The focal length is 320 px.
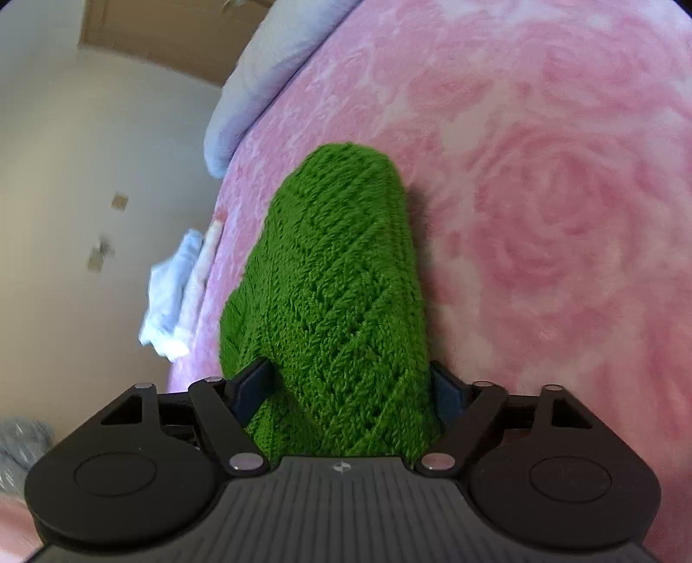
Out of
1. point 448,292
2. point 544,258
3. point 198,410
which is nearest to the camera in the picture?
point 198,410

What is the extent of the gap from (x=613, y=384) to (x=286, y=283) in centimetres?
14.2

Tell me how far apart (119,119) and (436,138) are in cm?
219.0

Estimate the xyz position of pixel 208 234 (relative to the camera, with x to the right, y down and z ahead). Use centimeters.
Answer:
(-31.7, -14.7, 70.4)

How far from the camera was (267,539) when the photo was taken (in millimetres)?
38

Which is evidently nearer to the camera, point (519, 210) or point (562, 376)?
point (562, 376)

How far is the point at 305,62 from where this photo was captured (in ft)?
2.057

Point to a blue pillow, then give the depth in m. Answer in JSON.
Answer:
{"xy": [268, 78], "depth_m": 0.670}

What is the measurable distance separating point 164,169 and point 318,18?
1579 millimetres

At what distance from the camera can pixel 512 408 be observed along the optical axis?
79 mm

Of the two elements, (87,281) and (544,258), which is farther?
(87,281)

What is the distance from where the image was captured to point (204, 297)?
66.8 centimetres

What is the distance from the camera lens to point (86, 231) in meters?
1.342

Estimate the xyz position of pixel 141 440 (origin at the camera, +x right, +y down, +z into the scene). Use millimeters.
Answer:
(-46, 32, 58)

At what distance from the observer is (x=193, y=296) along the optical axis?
650mm

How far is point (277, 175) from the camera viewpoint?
1.636 feet

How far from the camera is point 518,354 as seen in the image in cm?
11.5

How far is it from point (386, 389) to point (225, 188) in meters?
0.911

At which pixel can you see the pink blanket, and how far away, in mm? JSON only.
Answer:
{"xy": [541, 217], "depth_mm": 124}
